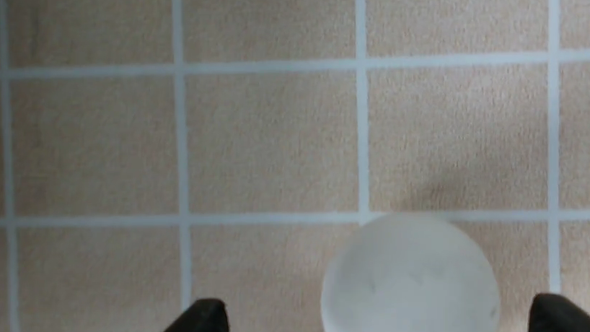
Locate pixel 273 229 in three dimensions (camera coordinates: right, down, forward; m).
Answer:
(-0.005, 0.016, 0.170)

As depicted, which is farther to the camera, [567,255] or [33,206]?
[33,206]

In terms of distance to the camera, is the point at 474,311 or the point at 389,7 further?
the point at 389,7

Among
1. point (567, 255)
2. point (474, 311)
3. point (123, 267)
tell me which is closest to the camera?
point (474, 311)

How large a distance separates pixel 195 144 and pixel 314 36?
42mm

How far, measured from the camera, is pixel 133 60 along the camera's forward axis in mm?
174

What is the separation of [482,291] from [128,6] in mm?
113

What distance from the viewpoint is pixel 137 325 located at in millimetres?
177

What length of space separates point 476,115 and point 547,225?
0.032 metres

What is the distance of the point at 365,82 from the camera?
164 mm

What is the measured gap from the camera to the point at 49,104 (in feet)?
0.586

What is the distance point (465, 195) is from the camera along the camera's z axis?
0.161 m

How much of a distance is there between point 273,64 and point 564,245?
0.086m

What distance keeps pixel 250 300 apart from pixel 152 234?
0.031m

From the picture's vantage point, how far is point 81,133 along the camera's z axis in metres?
0.177

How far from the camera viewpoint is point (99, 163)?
0.177 m

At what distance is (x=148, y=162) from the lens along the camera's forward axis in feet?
0.573

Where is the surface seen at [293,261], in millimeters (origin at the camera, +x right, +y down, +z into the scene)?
(0, 25, 169)

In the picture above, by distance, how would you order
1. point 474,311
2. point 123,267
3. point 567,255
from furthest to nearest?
point 123,267 → point 567,255 → point 474,311

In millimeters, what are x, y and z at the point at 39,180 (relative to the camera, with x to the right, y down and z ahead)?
(-67, 4, 180)

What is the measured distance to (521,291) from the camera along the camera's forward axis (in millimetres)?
159

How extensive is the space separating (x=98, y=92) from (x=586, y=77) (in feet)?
0.405

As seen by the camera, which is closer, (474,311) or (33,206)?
(474,311)
